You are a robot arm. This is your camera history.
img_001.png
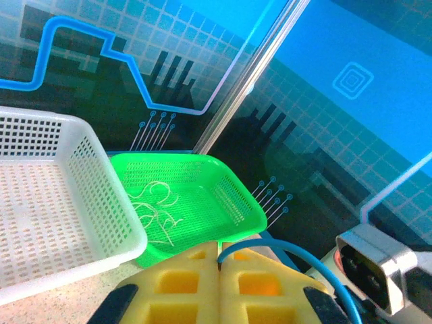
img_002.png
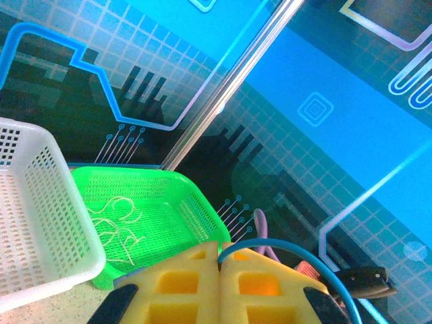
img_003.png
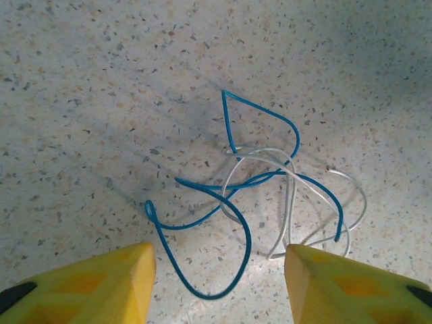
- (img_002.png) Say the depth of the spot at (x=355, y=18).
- 0.656 metres
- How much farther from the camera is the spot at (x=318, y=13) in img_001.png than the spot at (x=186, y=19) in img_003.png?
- 0.548 metres
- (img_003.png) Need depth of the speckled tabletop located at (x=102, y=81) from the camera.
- 0.133 metres
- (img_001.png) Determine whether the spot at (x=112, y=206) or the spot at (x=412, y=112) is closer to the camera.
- the spot at (x=112, y=206)
